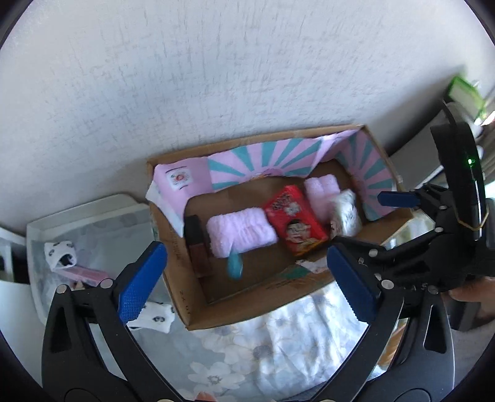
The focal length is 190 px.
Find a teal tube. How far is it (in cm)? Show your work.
Pixel: (234, 267)
Opposite edges: (234, 280), (235, 251)
Size in the image = √((235 − 234)² + (280 − 251)²) = 29 px
Actual size ≈ 3.7 cm
Depth = focal length × actual size / size in the image = 190 × 3.7 / 29 = 24.2 cm
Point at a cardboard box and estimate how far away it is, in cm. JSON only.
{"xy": [198, 306], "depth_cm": 18.4}
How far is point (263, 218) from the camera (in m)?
0.249
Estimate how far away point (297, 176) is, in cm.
28.6
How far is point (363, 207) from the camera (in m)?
0.275
